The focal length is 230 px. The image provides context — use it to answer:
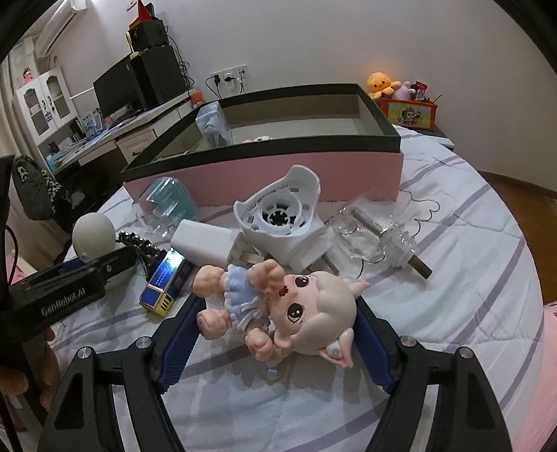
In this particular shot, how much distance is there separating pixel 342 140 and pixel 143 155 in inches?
8.87

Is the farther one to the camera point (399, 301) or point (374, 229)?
point (374, 229)

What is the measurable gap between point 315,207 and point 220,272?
0.215ft

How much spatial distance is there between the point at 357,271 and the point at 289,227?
4.9cm

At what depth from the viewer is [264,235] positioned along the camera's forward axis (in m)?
0.121

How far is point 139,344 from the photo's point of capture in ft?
0.205

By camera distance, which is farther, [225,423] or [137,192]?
[137,192]

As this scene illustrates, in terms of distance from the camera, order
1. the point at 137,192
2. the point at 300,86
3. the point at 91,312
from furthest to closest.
1. the point at 300,86
2. the point at 137,192
3. the point at 91,312

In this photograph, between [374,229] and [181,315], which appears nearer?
[181,315]

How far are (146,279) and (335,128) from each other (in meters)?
0.284

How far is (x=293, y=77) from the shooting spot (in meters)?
1.075

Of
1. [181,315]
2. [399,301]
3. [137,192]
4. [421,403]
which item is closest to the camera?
[421,403]

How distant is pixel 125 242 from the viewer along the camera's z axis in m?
0.181

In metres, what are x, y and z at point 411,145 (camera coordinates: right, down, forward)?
(0.161, -0.101, 0.228)

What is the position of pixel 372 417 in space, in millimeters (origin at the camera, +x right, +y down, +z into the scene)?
(44, 86, 68)

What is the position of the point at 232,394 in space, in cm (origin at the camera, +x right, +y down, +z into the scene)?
(-2.3, 8.5, 8.9)

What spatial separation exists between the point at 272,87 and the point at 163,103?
62.7 cm

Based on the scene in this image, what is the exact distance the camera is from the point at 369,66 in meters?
0.932

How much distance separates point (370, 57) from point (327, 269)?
51.27 inches

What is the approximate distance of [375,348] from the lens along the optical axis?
6.8 centimetres

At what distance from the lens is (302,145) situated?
0.153 metres

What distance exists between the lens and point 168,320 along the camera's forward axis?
7.9 centimetres

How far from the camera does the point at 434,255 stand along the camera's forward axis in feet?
0.404
